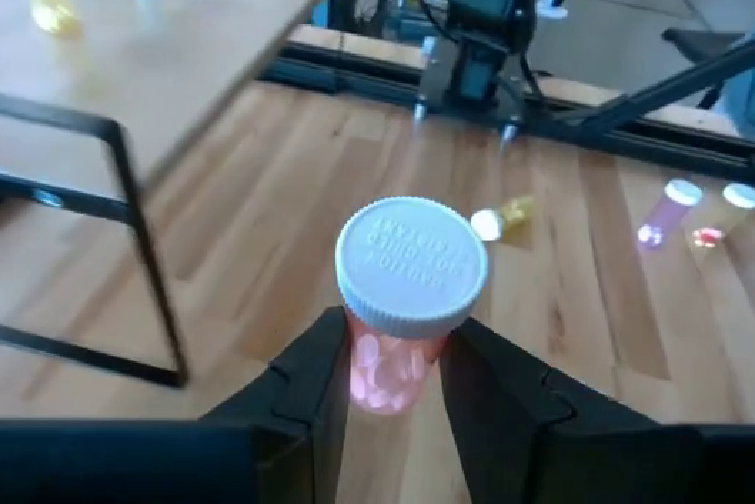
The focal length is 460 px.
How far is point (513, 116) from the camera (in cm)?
52.9
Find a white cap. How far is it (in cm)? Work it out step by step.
Position in the image: (408, 252)
Endpoints: (336, 267), (487, 267)
Apparent span = 487 - 336 = 151 px
Physical span ~ 2.6 cm
Distance = focal length * physical span / apparent span = 460 * 2.6 / 151 = 7.9 cm
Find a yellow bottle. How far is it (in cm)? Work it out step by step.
Position in the image: (53, 13)
Endpoints: (32, 13), (74, 13)
Apparent span = 74 - 32 = 42 px
Physical span ~ 2.5 cm
Distance = focal length * physical span / apparent span = 460 * 2.5 / 42 = 27.4 cm
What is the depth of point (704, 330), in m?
0.36
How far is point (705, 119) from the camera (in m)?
0.62
